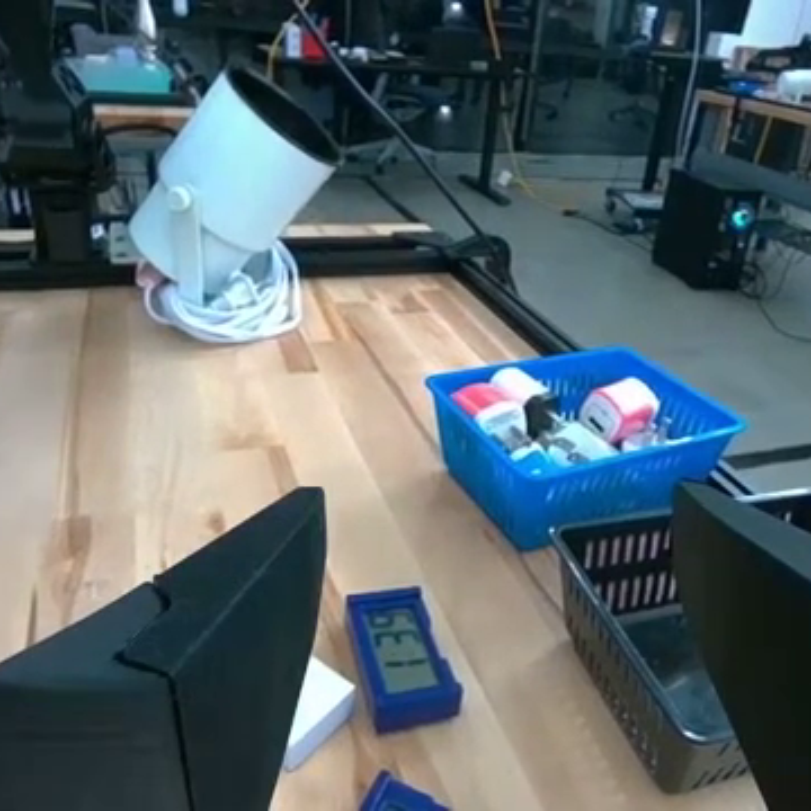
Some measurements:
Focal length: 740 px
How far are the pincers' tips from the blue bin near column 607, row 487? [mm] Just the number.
280

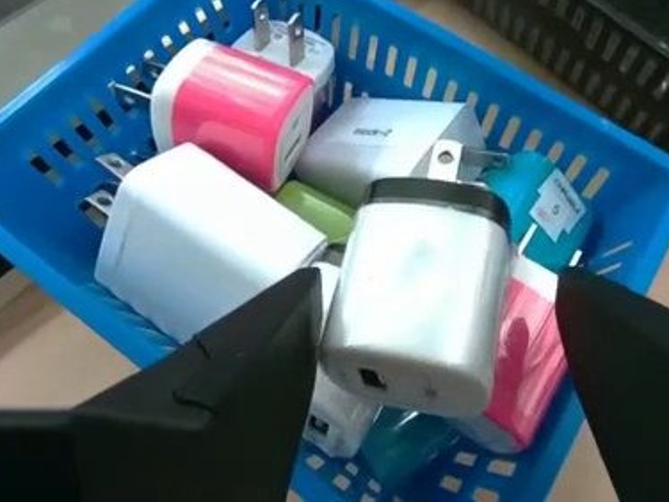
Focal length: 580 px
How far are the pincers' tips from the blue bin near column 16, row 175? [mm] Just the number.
113

